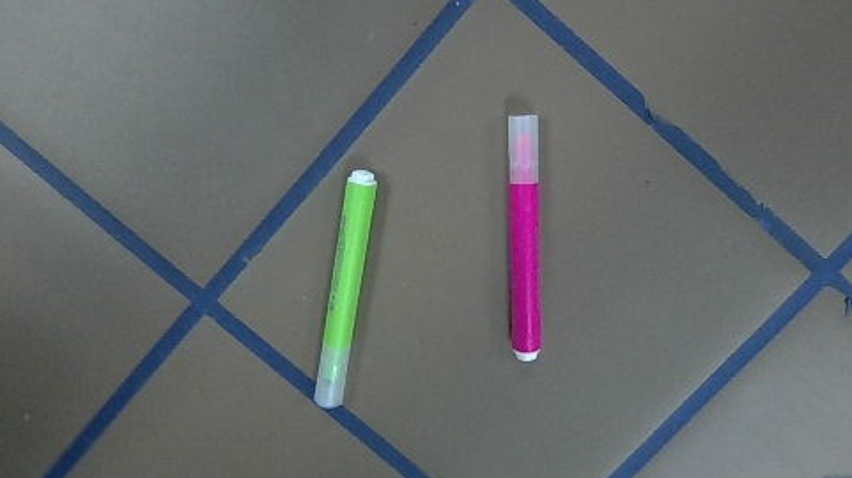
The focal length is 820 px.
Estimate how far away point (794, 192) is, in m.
0.430
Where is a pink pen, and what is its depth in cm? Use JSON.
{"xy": [523, 126], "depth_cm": 41.9}
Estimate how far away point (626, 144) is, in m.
0.429
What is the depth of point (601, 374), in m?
0.452
